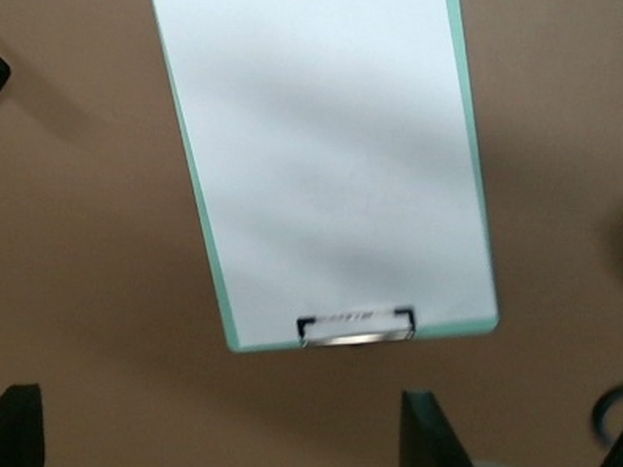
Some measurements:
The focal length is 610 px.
Would the clipboard near [317, 57] remain out ahead of the end effector after it moves 15 cm forward? Yes.
which way to nudge the arm for the clipboard near [317, 57], left or right Right.
gripper cam: up or down to line up with the clipboard near [317, 57]? Up.
